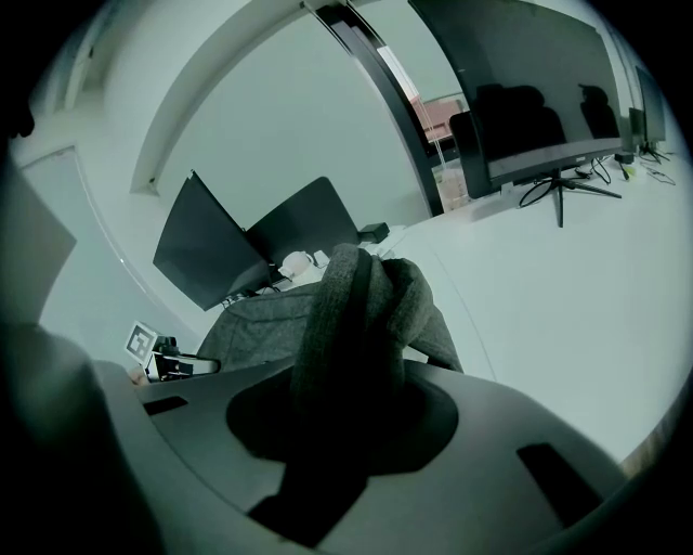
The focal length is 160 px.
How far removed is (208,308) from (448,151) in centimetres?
131.0

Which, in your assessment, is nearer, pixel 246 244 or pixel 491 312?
pixel 491 312

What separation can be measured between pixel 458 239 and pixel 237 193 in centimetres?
85.5

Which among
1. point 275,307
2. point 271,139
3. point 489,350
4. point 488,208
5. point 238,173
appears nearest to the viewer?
point 489,350

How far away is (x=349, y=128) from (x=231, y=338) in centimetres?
71.0

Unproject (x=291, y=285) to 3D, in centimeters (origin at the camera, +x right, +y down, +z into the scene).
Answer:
(-20.8, 4.0, 60.6)

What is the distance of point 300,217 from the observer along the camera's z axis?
0.477 meters

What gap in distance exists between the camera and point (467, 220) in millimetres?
353

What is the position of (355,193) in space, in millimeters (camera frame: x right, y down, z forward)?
(36, -316, 595)

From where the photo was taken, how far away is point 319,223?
19.16 inches

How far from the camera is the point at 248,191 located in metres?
0.615

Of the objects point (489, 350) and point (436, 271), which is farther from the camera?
point (436, 271)

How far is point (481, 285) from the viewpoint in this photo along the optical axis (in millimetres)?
214

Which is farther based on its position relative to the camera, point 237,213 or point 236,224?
point 237,213

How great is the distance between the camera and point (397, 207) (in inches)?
24.06

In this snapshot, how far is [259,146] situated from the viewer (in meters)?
0.506

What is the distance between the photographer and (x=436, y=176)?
595 millimetres

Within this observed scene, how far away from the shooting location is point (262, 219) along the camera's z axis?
49.5 centimetres

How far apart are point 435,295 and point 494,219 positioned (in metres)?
0.267

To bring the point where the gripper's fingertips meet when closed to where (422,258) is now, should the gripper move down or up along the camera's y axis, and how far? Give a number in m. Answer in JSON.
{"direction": "up", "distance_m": 0.089}

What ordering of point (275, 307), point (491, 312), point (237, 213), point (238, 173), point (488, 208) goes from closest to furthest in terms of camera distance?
1. point (491, 312)
2. point (275, 307)
3. point (488, 208)
4. point (238, 173)
5. point (237, 213)

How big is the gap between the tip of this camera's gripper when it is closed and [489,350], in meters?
0.183

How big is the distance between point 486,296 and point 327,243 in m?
0.446

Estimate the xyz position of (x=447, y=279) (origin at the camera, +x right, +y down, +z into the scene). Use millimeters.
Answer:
(178, 7, 262)

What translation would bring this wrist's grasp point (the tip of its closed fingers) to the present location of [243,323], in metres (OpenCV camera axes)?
(-0.201, 0.045, 0.184)

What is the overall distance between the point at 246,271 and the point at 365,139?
0.603 metres

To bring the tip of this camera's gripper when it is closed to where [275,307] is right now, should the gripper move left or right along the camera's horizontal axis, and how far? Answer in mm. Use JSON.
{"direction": "left", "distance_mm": 122}
